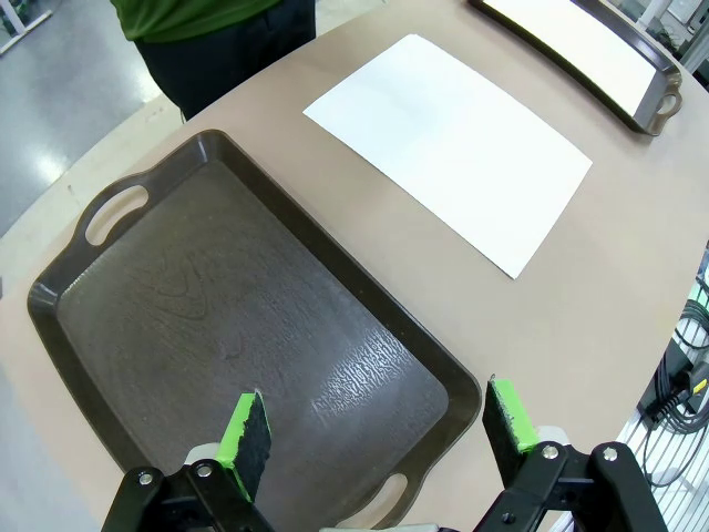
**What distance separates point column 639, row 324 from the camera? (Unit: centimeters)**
37.8

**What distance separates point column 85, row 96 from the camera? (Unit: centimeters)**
148.2

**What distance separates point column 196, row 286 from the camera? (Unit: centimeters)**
36.2

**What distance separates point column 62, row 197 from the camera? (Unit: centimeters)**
132.2

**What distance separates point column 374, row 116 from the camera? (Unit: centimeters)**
43.4

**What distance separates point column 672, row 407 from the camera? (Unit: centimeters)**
45.9

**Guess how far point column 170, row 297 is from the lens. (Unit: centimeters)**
35.7

